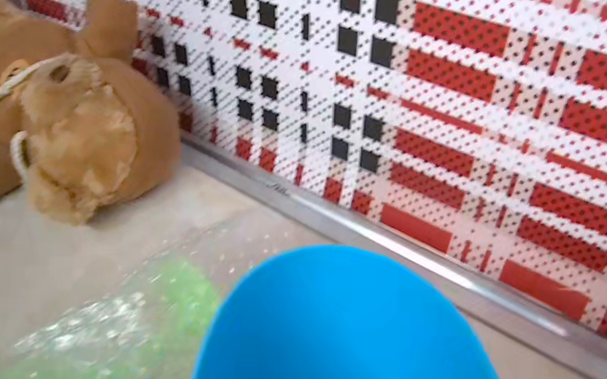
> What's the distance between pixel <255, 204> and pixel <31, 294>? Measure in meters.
About 0.185 meters.
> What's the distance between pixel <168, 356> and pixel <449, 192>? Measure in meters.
About 0.249 meters.
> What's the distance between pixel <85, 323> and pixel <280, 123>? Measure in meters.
About 0.258 meters.
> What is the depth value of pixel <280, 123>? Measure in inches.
About 18.6 inches.
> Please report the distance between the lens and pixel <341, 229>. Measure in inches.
About 17.5 inches.
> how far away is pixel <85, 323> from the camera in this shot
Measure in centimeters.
About 26.6 centimeters.
